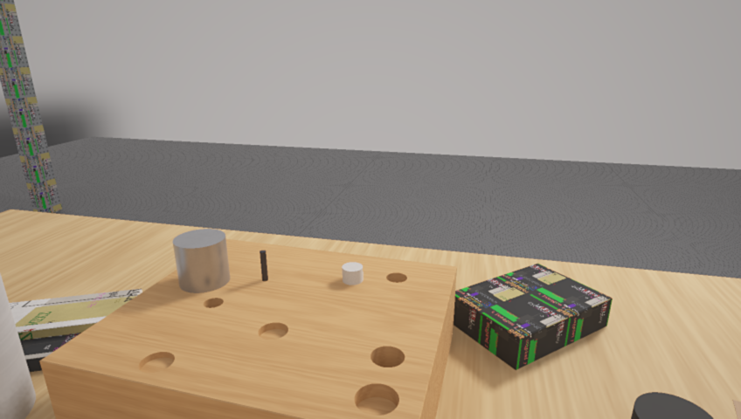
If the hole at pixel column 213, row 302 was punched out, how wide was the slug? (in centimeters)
1.3 centimetres
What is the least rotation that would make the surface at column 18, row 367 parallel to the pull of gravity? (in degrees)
0 degrees
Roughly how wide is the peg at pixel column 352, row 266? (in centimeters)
1.5 centimetres
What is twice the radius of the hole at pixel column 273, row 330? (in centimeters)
1.8 centimetres
